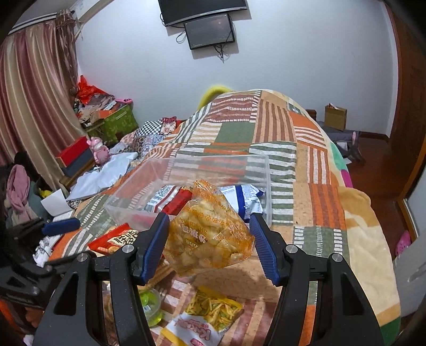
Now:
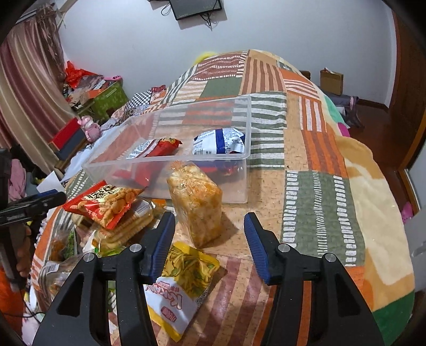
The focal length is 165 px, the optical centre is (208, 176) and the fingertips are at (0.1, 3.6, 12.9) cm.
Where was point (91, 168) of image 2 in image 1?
[114, 210]
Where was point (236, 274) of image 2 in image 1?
[252, 312]
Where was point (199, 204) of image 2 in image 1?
[222, 257]
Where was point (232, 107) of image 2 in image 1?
[246, 156]
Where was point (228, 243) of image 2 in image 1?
[245, 287]
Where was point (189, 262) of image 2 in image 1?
[216, 305]
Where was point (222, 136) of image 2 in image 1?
[242, 195]
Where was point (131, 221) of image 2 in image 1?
[161, 267]
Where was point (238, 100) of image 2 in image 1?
[251, 149]
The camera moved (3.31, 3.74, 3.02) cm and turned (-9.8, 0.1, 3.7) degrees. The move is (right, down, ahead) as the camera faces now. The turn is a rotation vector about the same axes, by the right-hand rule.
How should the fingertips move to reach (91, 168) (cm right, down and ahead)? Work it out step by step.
In image 1: (114, 210)
Lens distortion: too large to triangulate
Estimated depth ≈ 20.8 cm
Right of the camera ≈ -18.1 cm
Down from the camera ≈ -1.3 cm
Offset = (right, down, depth) - fingertips = (-18.1, -1.3, 20.8) - (0.1, 3.6, 12.9) = (-18.2, -4.9, 7.9) cm
Between the fingers? no
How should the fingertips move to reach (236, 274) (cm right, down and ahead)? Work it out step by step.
In image 1: (252, 312)
Lens distortion: too large to triangulate
Estimated depth ≈ 13.0 cm
Right of the camera ≈ 2.6 cm
Down from the camera ≈ 8.9 cm
Offset = (right, down, depth) - fingertips = (2.6, 8.9, 13.0) - (0.1, 3.6, 12.9) = (2.5, 5.3, 0.1) cm
Between the fingers? no
